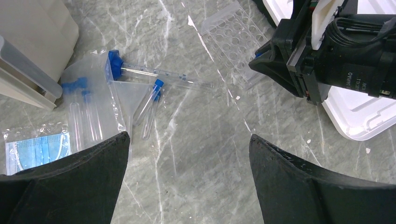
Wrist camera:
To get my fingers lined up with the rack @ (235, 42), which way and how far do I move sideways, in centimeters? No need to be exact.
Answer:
right 7 cm
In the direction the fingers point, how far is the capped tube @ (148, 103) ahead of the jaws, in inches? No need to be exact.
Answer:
approx. 6 in
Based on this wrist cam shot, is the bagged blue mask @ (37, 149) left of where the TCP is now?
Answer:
yes
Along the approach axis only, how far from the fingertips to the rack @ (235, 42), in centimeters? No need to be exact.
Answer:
approx. 25 cm
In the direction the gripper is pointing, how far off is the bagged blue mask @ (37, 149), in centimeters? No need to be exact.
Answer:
approx. 7 cm
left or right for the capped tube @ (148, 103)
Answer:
left
